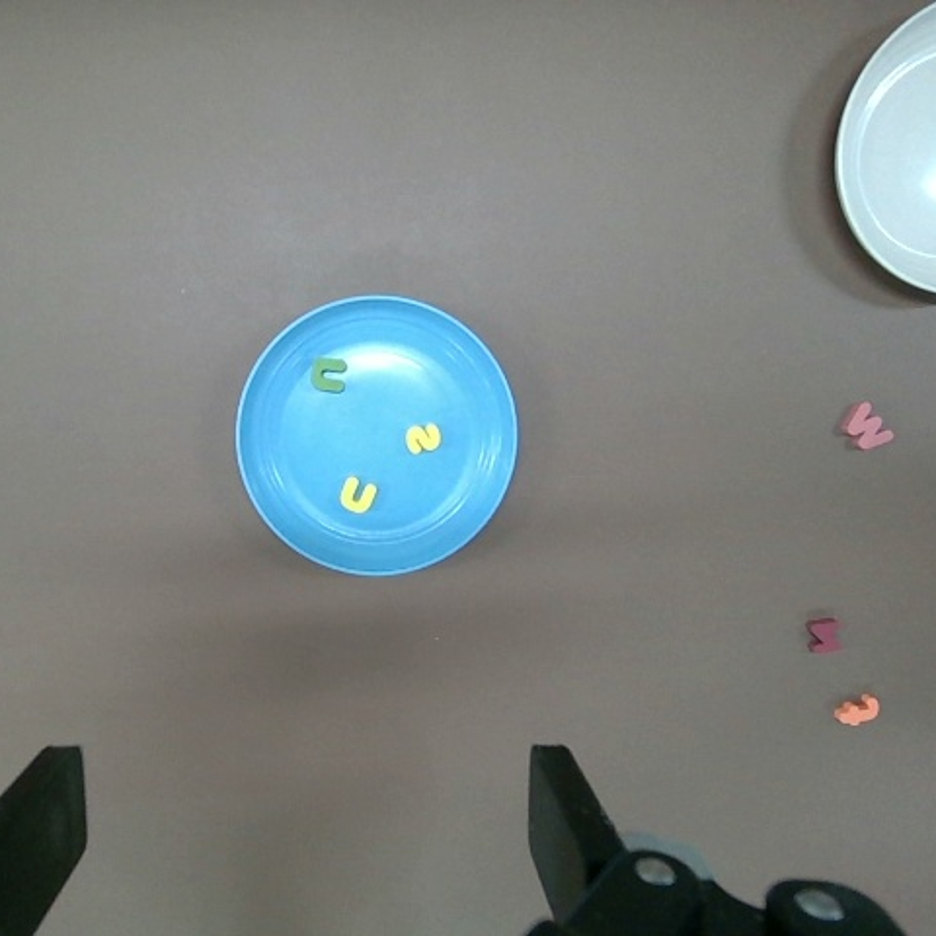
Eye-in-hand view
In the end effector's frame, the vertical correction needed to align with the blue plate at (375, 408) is 7.7 cm up.
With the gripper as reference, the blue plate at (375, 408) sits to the right.
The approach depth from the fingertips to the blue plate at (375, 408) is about 39.0 cm.
